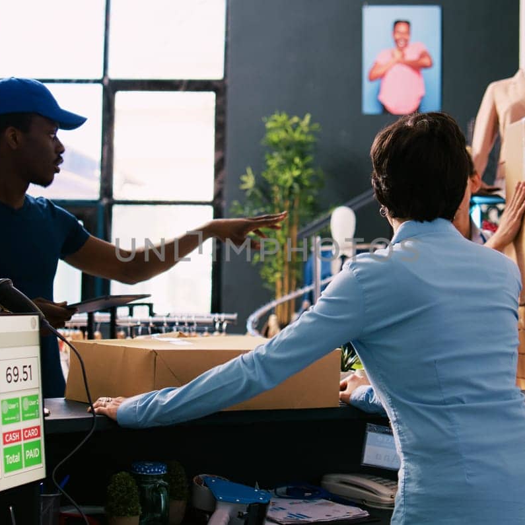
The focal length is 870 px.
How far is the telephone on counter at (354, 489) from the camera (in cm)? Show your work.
Edge pixels: (321, 479), (395, 496)
Physical size ≈ 16.5 cm
Size in the image = sqrt((395 - 321)^2 + (496 - 479)^2) = 76 px
Distance = focal length * physical size / size in the image = 870 * 16.5 / 76 = 188.9 cm
